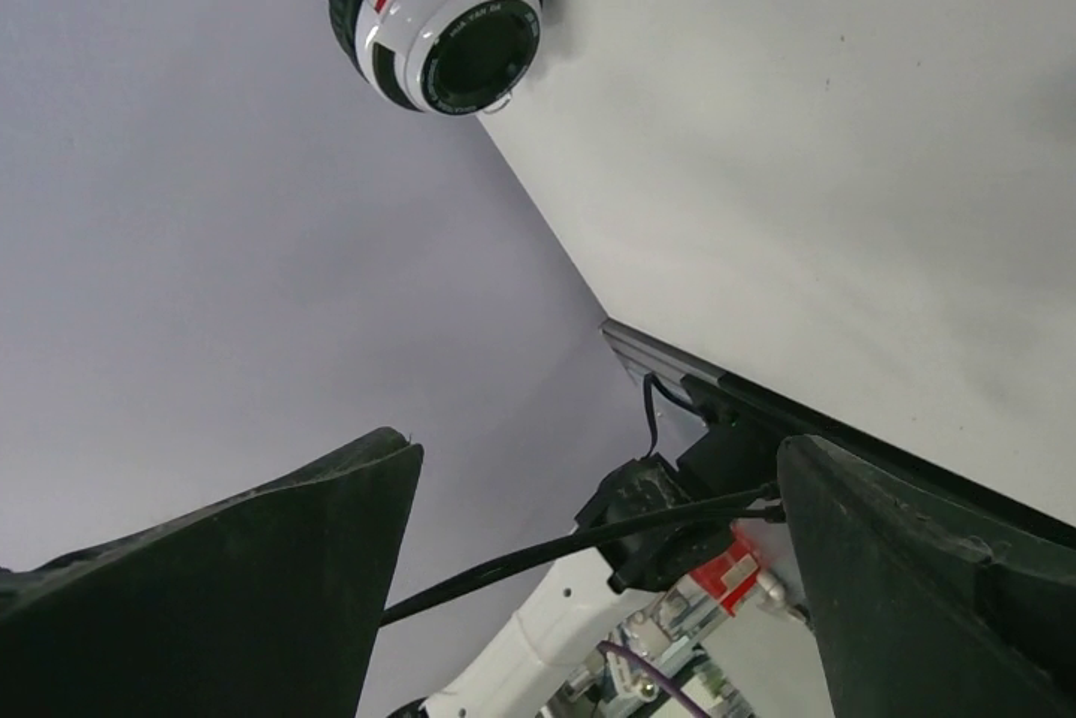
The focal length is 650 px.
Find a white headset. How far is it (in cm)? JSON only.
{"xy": [443, 53], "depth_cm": 28.5}
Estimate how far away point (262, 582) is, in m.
0.082
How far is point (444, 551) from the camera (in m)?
0.731
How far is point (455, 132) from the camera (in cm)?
63.8
